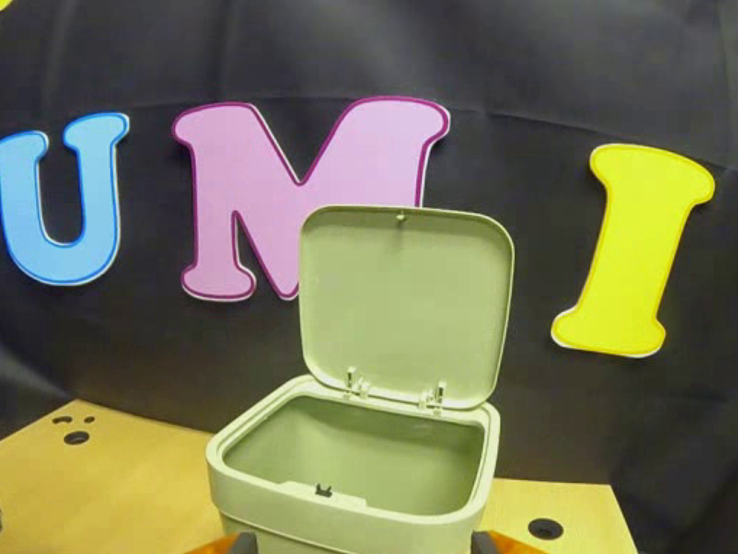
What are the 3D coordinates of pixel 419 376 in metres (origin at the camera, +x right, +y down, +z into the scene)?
(0.047, 0.103, 0.420)

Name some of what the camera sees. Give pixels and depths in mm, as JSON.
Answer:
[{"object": "garbage bin", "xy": [354, 541], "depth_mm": 246}]

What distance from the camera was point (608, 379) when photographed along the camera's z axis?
55.5 cm

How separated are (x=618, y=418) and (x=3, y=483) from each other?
1.006 meters

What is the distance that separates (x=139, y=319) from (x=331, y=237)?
1.382ft

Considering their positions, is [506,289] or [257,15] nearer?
[506,289]

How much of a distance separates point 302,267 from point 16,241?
580 millimetres

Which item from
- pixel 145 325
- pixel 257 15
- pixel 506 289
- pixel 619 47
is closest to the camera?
pixel 506 289

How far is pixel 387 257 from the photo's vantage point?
0.400 metres

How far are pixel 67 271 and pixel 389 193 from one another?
20.32 inches

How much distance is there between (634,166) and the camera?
17.81 inches

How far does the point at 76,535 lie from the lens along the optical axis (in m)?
0.469

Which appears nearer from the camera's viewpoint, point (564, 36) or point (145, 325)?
point (564, 36)

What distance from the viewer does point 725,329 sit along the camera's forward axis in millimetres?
484

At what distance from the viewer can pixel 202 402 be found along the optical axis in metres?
0.717

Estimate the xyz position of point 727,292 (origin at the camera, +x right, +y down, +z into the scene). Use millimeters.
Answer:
(454, 0, 468)

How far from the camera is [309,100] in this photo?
20.49 inches

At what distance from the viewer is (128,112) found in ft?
1.809
